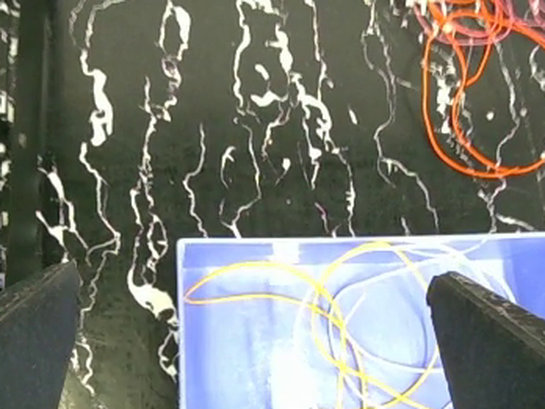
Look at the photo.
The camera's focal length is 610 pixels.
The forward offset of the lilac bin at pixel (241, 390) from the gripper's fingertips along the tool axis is 6.7 centimetres.
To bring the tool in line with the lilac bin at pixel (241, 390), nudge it left.
